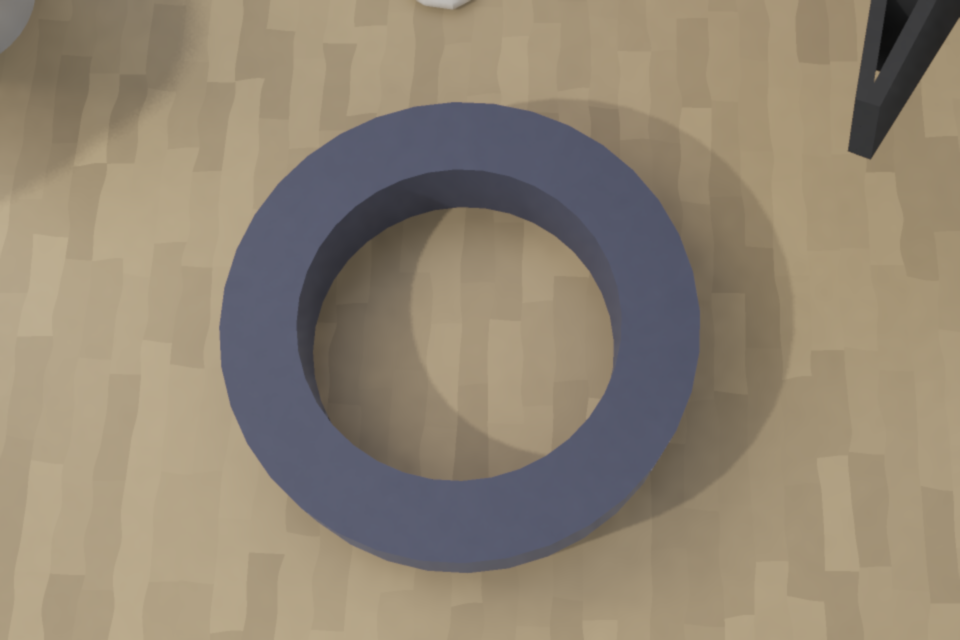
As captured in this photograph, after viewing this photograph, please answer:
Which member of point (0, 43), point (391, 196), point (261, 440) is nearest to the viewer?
point (261, 440)

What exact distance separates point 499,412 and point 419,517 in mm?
42

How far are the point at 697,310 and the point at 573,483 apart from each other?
50 millimetres

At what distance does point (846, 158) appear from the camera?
31.4 cm

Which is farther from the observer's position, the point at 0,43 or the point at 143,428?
the point at 0,43

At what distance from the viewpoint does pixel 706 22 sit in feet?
1.074

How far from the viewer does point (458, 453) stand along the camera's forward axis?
29.4 cm

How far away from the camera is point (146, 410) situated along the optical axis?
0.300 m

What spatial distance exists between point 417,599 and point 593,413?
6.2cm

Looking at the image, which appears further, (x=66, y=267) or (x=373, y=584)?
(x=66, y=267)

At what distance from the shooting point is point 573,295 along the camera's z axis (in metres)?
0.305

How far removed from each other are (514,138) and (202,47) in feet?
0.321

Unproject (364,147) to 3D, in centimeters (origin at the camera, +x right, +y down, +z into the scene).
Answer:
(-2.8, -4.2, 29.3)

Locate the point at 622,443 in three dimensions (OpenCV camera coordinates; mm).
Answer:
(32, 28, 269)

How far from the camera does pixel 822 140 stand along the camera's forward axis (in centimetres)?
31.6

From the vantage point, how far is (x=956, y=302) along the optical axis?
0.990 ft

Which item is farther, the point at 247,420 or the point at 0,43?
the point at 0,43

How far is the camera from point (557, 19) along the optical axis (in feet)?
1.079

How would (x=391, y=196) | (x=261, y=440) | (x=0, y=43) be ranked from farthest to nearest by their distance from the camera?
(x=0, y=43) > (x=391, y=196) > (x=261, y=440)

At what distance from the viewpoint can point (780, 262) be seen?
0.306 meters

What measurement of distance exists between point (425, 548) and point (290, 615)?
0.043 m

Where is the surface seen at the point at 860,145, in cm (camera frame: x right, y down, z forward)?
(5.9, -2.7, 18.6)

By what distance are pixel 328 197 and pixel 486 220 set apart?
0.147ft
